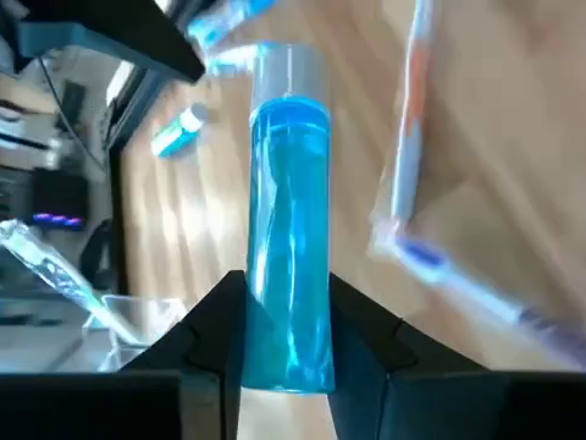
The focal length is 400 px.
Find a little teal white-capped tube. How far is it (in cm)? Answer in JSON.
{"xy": [287, 364], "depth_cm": 7.7}
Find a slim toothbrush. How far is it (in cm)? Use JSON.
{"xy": [425, 262], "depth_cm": 19.1}
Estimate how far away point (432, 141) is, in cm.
22.1
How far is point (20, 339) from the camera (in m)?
3.359
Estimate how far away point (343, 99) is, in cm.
28.1
